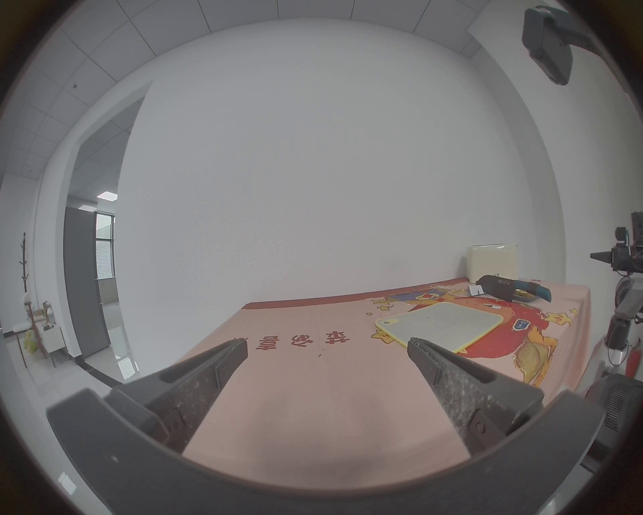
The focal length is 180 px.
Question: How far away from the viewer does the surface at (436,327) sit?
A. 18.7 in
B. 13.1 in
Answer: B.

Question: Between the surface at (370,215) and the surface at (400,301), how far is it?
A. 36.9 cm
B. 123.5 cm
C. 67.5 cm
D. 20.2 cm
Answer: A.

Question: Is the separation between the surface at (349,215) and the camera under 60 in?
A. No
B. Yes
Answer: B.

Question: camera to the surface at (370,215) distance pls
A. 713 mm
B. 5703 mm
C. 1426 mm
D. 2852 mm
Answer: A.

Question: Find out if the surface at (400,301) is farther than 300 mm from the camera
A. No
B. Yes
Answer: B.

